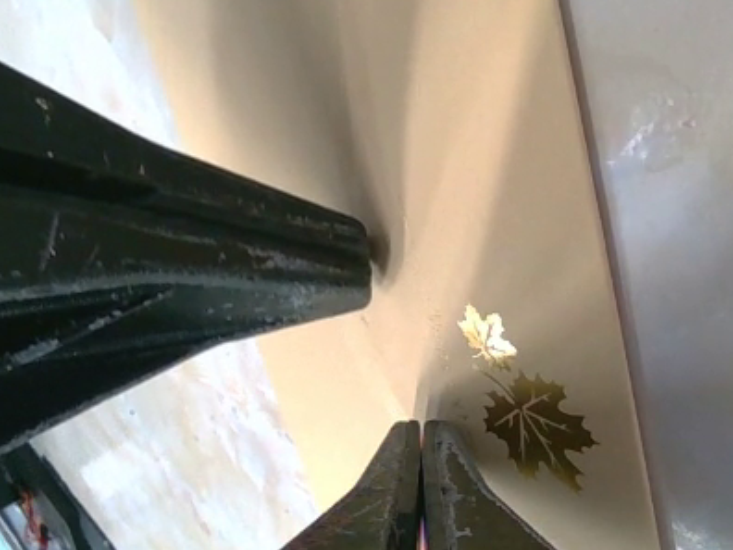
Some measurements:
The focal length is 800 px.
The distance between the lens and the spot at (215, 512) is 29.1 cm.
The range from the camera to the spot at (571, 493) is 12.4 cm.
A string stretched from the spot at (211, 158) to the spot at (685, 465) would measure 11.5 cm.
